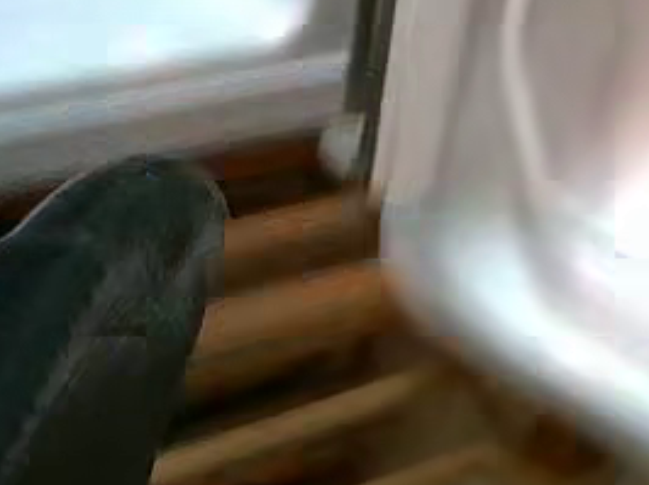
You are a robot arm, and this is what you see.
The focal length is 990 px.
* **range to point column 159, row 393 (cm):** 9.0
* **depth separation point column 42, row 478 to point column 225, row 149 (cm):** 22.5
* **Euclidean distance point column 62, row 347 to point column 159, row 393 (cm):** 2.2
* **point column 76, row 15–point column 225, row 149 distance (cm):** 6.9
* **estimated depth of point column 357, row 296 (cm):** 29.0
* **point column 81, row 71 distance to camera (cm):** 29.5
